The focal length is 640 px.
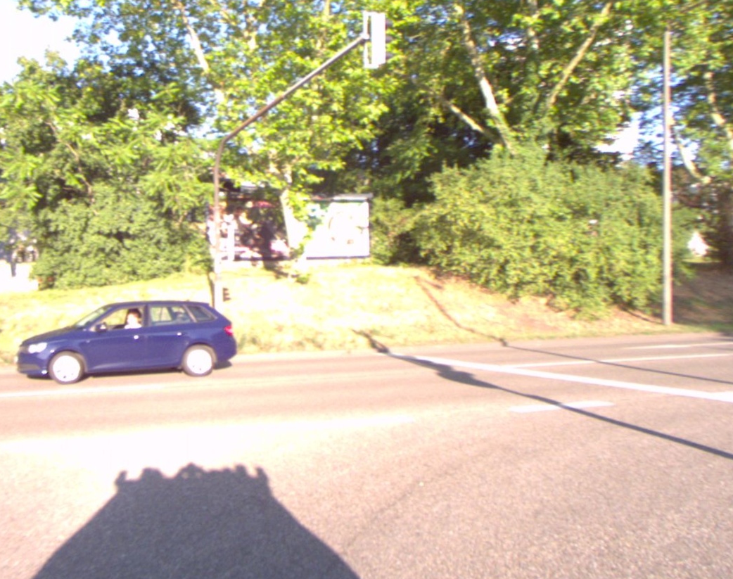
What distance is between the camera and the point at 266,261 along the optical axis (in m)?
27.9

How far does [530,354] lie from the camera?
56.4ft

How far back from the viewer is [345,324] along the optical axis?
773 inches

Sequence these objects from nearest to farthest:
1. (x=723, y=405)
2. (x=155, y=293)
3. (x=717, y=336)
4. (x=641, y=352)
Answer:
1. (x=723, y=405)
2. (x=641, y=352)
3. (x=155, y=293)
4. (x=717, y=336)

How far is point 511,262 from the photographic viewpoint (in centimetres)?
2554

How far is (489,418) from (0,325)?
12627 millimetres

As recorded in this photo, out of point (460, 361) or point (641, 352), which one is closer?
point (460, 361)

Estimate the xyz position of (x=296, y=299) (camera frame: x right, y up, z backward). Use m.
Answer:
(-2.38, -0.31, -20.77)

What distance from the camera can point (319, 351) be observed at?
53.1ft

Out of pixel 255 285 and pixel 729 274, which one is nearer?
pixel 255 285

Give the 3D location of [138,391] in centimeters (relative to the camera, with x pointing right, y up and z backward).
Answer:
(-390, -177, -1044)

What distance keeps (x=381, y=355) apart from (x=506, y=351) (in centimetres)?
330

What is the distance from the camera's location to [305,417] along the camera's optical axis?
8590mm

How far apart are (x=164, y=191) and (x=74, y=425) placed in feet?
47.0

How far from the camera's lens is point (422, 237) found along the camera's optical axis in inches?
1077

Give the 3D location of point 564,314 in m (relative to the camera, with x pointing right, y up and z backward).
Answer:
(6.05, -0.83, -24.52)

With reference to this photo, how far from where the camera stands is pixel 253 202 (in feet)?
89.5

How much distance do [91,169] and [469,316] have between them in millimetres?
15496

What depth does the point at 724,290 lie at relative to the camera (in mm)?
30647

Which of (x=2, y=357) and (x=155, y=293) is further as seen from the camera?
(x=155, y=293)

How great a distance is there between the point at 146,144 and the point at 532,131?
46.8 feet

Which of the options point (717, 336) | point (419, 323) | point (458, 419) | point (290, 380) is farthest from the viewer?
point (717, 336)

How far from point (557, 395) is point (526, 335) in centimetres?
985
